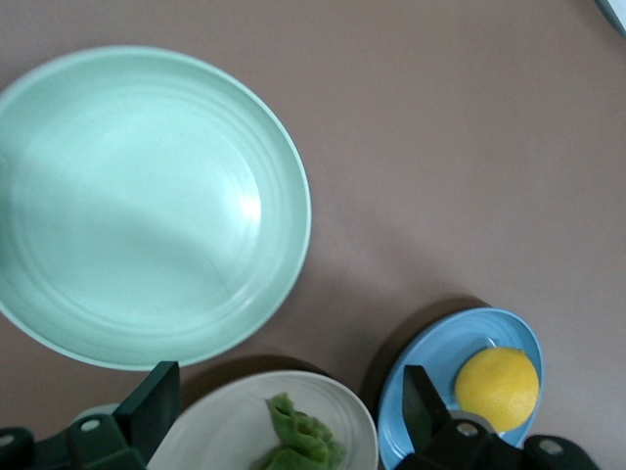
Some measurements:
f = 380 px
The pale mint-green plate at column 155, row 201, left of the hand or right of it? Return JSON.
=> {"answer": "left"}
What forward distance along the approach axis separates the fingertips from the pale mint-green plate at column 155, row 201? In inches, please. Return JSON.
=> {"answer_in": 3.6}
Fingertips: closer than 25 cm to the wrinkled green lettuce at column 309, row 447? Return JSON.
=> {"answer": true}
